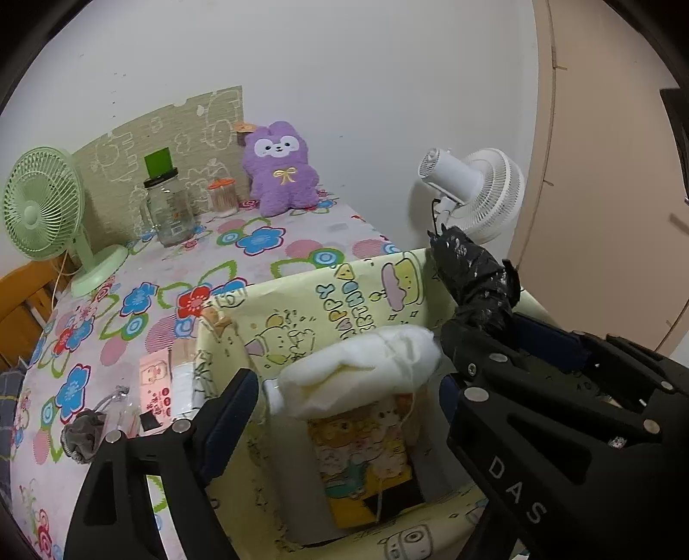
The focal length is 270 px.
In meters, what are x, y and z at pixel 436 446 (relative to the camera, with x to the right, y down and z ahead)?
(0.062, 0.100, 0.157)

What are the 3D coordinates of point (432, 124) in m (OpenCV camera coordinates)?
(0.248, -0.514, 0.619)

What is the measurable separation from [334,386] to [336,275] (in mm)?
69

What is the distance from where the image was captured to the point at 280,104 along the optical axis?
18.09 inches

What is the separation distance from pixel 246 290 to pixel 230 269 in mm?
227

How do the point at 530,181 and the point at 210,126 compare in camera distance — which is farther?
the point at 530,181

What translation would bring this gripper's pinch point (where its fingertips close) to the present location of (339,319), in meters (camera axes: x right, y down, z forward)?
(-0.005, -0.022, 0.046)

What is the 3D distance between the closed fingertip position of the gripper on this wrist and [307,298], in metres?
0.053

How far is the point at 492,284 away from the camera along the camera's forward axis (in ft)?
0.415

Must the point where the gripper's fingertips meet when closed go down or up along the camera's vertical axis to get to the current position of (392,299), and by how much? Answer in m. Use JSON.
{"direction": "up", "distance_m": 0.036}

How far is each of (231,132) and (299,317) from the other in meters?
0.529

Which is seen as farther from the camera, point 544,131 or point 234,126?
point 544,131

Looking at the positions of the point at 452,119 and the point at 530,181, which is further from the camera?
the point at 530,181

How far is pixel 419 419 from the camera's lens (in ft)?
0.533

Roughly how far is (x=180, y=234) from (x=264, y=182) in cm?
18.8

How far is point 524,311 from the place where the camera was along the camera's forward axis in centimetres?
13.8

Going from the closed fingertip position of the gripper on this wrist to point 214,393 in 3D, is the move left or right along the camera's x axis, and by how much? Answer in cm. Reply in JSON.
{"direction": "left", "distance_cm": 6.3}

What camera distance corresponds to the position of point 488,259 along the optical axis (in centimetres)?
13.4

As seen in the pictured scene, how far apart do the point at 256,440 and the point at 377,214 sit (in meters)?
0.716

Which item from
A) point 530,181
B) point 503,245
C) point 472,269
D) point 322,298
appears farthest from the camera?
point 503,245

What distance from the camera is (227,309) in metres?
0.146

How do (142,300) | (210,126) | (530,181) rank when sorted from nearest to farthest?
1. (142,300)
2. (210,126)
3. (530,181)

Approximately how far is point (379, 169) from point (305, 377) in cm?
68.1

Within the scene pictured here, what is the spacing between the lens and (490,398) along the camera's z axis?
0.199 ft

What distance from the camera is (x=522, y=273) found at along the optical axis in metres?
1.031

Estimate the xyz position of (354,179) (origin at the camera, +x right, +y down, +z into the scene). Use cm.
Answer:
(1.9, -32.2, 65.3)

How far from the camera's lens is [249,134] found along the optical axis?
45.3cm
